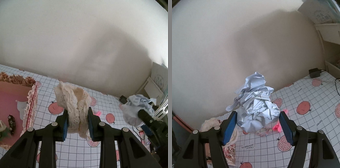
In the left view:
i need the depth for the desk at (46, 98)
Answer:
333 mm
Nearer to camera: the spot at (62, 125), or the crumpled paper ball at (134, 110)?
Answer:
the spot at (62, 125)
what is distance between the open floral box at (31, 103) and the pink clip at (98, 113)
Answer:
297 mm
